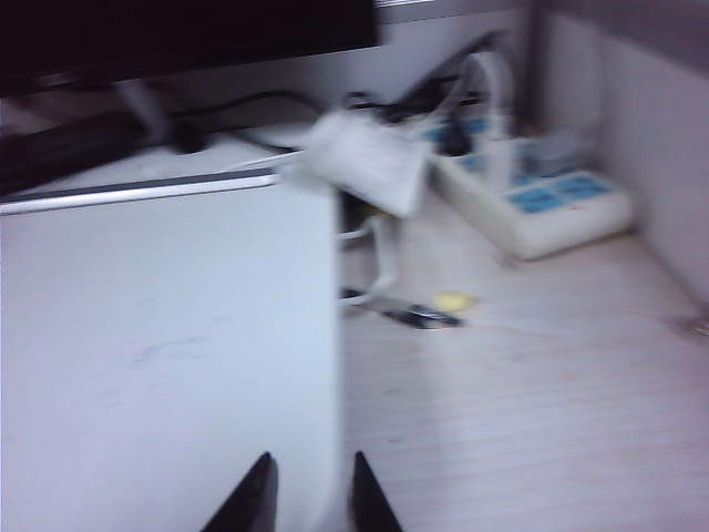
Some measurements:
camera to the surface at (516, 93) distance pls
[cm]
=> 61 centimetres from the camera.
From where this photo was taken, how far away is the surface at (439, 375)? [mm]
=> Close to 307 millimetres.
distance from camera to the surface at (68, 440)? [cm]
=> It's about 22 centimetres away.
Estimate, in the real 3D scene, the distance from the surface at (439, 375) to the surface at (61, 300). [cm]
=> It's about 23 centimetres.
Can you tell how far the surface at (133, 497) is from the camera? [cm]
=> I'd estimate 19 centimetres.
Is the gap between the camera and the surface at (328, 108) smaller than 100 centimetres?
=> yes
